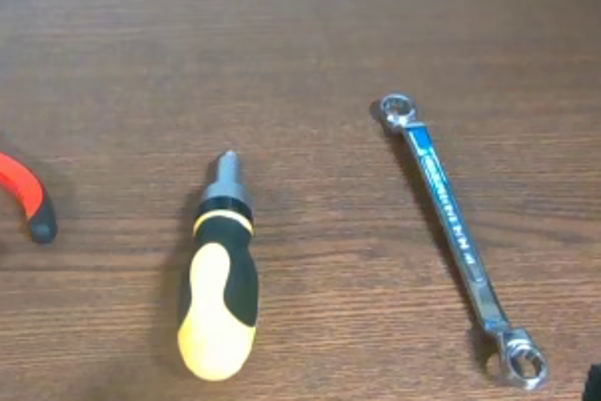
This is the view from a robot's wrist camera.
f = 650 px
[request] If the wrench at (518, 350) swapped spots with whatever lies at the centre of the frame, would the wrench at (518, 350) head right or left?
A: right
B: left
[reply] B: left
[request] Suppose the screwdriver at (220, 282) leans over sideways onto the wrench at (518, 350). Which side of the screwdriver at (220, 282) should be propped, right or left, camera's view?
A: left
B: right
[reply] B: right
